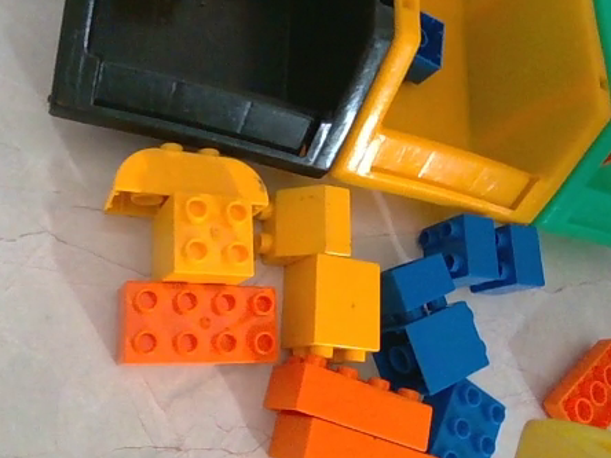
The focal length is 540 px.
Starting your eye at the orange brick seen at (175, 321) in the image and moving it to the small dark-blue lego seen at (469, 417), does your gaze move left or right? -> right
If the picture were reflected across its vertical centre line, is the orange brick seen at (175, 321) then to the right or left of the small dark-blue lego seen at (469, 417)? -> right
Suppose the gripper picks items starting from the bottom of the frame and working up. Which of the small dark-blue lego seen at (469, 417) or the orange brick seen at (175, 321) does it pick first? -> the small dark-blue lego
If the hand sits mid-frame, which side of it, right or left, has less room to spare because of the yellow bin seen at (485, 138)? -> right
